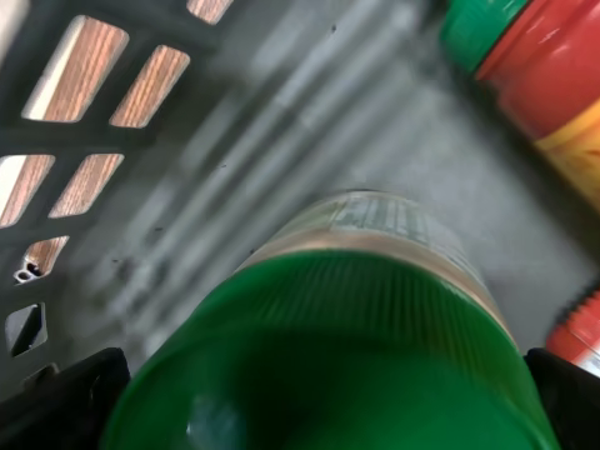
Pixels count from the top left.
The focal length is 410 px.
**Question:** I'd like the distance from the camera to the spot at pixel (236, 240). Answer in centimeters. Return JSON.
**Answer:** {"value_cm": 14.3}

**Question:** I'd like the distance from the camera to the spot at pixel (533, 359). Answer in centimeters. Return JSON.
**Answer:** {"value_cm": 8.8}

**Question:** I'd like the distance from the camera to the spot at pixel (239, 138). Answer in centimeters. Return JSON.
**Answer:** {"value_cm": 13.3}

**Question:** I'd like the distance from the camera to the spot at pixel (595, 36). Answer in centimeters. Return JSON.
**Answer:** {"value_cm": 6.7}

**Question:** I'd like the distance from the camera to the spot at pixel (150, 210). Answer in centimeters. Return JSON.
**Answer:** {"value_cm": 14.6}

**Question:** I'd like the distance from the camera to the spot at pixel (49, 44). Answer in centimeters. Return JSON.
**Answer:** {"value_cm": 7.6}

